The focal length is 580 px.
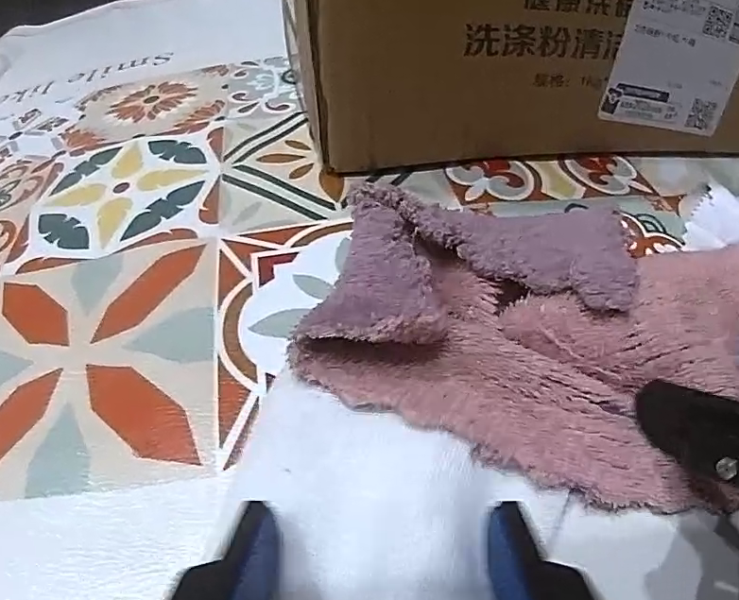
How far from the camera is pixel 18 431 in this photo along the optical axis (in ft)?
0.469

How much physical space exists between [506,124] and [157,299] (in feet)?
0.481

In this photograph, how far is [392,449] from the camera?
0.431 feet

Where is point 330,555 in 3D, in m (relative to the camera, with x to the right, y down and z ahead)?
(-0.009, 0.054, 0.115)

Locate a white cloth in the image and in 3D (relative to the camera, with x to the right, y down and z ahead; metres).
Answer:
[379,487], at (0.002, 0.042, 0.125)

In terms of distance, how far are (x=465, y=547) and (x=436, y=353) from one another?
50 millimetres

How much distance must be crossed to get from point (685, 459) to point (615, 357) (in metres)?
0.033

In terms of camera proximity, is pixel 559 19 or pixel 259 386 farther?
pixel 559 19

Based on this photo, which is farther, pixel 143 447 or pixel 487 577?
pixel 143 447

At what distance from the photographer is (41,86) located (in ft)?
1.163

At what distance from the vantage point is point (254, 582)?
9.4 centimetres

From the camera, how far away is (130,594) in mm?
110

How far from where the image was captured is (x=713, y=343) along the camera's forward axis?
0.438 feet

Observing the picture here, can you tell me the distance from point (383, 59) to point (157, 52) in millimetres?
259

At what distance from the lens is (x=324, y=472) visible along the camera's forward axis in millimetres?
129

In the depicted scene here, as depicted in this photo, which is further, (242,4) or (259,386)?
(242,4)

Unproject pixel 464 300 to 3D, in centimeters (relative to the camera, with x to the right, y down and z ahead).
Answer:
(2.5, 0.0, 15.4)

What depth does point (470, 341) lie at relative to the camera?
0.147 metres
